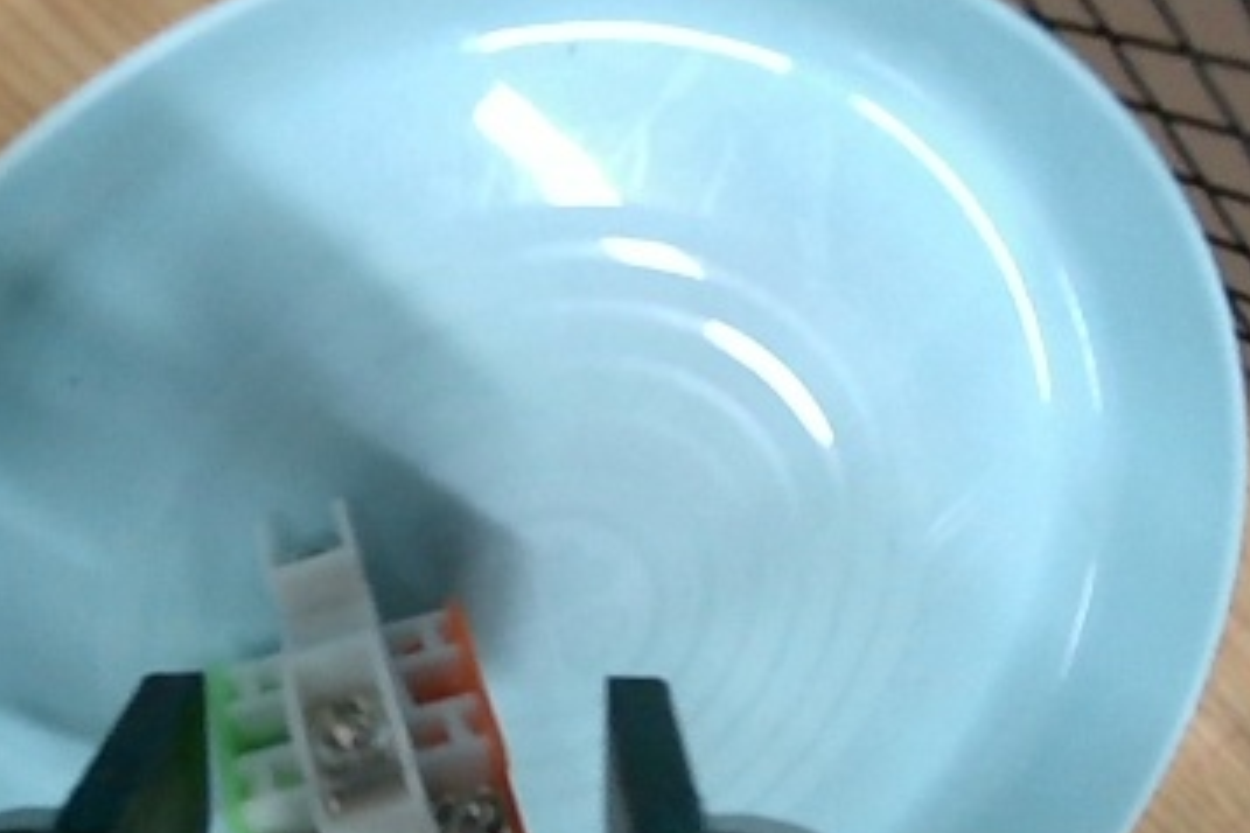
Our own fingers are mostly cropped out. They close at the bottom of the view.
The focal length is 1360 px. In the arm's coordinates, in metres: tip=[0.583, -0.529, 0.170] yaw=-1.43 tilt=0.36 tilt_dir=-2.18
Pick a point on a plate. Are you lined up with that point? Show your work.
Plate: at (730, 313)
Where the gripper would land: (402, 797)
Error right in the picture ≈ 0.046 m
Error up in the picture ≈ 0.054 m
Picture right, in the arm's axes = (cos(yaw), sin(yaw)) = (cos(-1.43), sin(-1.43)) = (0.140, -0.990)
Picture up, in the arm's axes = (-sin(yaw), cos(yaw)) = (0.990, 0.140)
Move = error right × picture right + error up × picture up = 0.046 × (0.140, -0.990) + 0.054 × (0.990, 0.140) = (0.060, -0.038) m
Target = tip + move = (0.583, -0.529) + (0.060, -0.038) = (0.643, -0.567) m
Distance to move = √(0.060² + (-0.038)²) = 0.071 m
Lined up (within 0.02 m)? 0.071 ≥ 0.02, so no
